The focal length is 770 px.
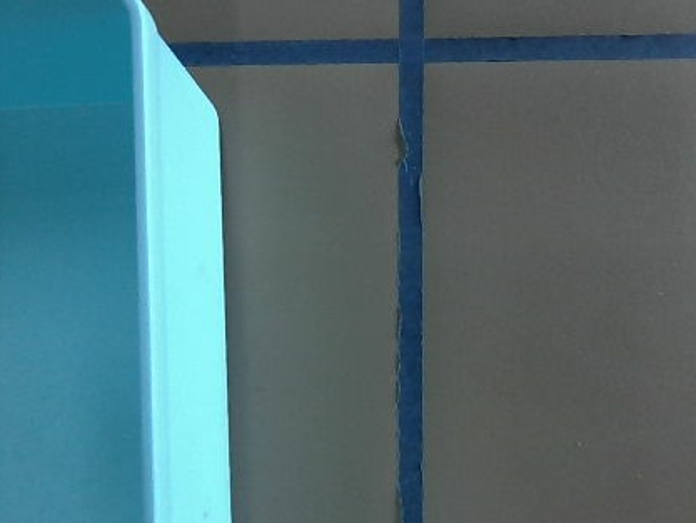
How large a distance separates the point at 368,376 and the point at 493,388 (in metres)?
0.051

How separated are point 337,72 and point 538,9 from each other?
0.087m

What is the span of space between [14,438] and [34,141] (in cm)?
12.4

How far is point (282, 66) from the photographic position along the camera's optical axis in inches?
12.82

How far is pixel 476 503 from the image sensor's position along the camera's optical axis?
1.018 feet

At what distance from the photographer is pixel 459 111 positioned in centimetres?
31.6

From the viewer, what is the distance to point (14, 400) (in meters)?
0.333

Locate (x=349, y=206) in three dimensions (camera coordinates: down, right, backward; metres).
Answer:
(-0.023, 0.001, -0.320)

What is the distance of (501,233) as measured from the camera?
0.312 metres

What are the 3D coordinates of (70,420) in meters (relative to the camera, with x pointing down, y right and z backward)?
(0.065, -0.114, -0.330)

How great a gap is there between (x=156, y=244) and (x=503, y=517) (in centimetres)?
18.0

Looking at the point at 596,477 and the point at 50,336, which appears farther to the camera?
the point at 50,336

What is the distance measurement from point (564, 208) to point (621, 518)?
0.419ft

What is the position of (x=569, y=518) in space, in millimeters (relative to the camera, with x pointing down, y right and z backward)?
(104, 90, -305)

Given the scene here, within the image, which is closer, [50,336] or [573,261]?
[573,261]

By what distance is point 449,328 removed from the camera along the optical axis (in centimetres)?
31.4

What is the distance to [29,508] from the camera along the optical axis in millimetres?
331

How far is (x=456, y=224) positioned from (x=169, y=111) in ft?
0.407

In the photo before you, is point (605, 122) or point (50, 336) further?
point (50, 336)

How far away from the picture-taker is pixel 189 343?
0.264m

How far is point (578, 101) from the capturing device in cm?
31.0
